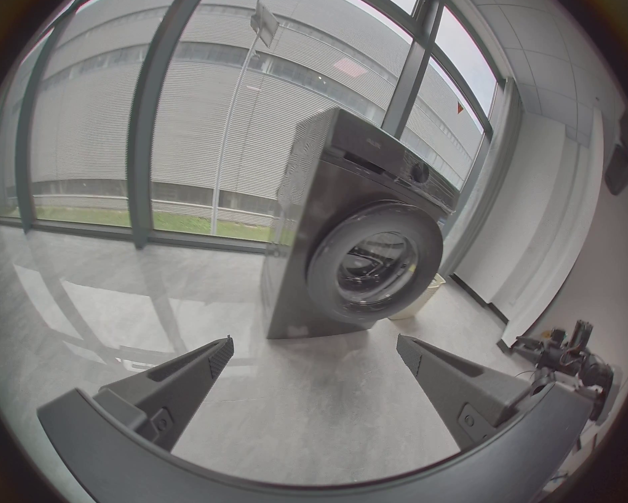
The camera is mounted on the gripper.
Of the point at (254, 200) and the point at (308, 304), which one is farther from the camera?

In this photo, of the point at (308, 304) and the point at (254, 200), the more distant one is the point at (254, 200).

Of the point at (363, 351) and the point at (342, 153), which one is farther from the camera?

In this photo, of the point at (342, 153) and the point at (363, 351), the more distant one is the point at (363, 351).

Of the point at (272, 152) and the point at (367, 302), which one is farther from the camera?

In this photo, of the point at (367, 302) and the point at (272, 152), the more distant one is the point at (272, 152).

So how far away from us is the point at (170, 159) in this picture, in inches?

Relative to the camera, the point at (170, 159) sits at a depth of 30.1 inches.

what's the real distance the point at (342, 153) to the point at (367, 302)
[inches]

The distance of the point at (342, 153) from the point at (367, 302) is about 21.2 inches.

